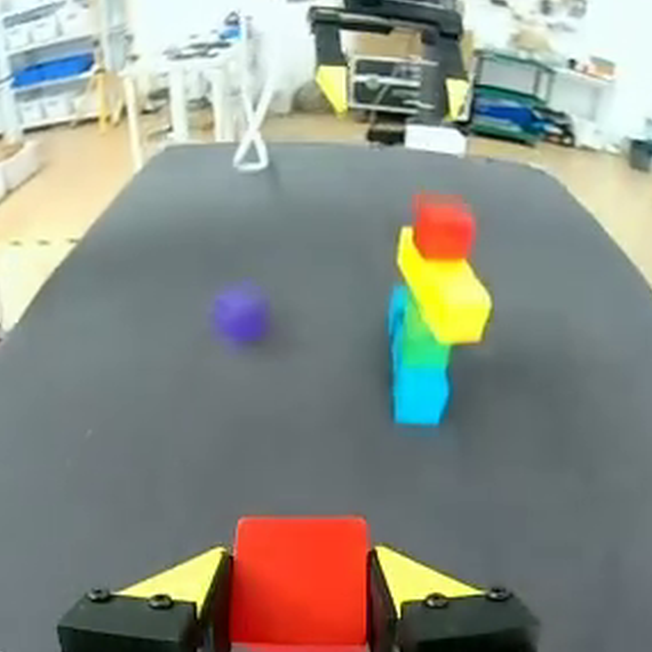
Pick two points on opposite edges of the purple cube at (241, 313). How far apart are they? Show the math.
True size ≈ 4.5 cm
Edge pixels: (241, 284), (241, 342)
Size in the image = 342 - 284 = 58 px
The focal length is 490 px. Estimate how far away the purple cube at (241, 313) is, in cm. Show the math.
Distance from the camera = focal length · true size / size in the image = 490 · 4.5 / 58 = 38.0 cm
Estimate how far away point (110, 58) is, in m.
3.23
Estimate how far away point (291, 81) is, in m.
3.56
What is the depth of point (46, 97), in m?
3.43
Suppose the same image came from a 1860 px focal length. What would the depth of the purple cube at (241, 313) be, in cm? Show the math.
Distance from the camera = focal length · true size / size in the image = 1860 · 4.5 / 58 = 144.3 cm
